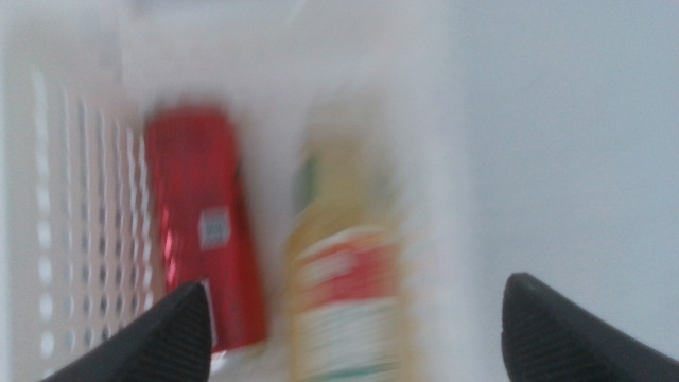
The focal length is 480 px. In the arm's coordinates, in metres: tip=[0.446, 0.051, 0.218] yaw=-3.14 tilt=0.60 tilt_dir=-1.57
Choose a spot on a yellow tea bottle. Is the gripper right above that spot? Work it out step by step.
Yellow tea bottle: at (345, 287)
Where the gripper would land: (354, 302)
Offset right in the image ≈ -0.005 m
Offset up in the image ≈ 0.008 m
Image right, in the arm's axes = (cos(yaw), sin(yaw)) = (cos(-3.14), sin(-3.14)) = (-1.000, -0.002)
Image up, in the arm's axes = (-sin(yaw), cos(yaw)) = (0.002, -1.000)
Move = offset right * image right + offset up * image up = -0.005 * (-1.000, -0.002) + 0.008 * (0.002, -1.000) = (0.005, -0.008) m
Target = tip + move = (0.446, 0.051) + (0.005, -0.008) = (0.451, 0.043) m
Distance to move = sqrt(0.005^2 + (-0.008)^2) = 0.009 m
Lined up (within 0.02 m)? 0.009 < 0.02, so yes
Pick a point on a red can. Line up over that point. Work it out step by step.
Red can: at (207, 249)
Where the gripper would land: (354, 302)
Offset right in the image ≈ -0.083 m
Offset up in the image ≈ 0.032 m
Image right, in the arm's axes = (cos(yaw), sin(yaw)) = (cos(-3.14), sin(-3.14)) = (-1.000, -0.002)
Image up, in the arm's axes = (-sin(yaw), cos(yaw)) = (0.002, -1.000)
Move = offset right * image right + offset up * image up = -0.083 * (-1.000, -0.002) + 0.032 * (0.002, -1.000) = (0.083, -0.032) m
Target = tip + move = (0.446, 0.051) + (0.083, -0.032) = (0.529, 0.019) m
Distance to move = sqrt(0.083^2 + (-0.032)^2) = 0.089 m
Lined up to begin with (within 0.02 m)? 0.089 >= 0.02, so no
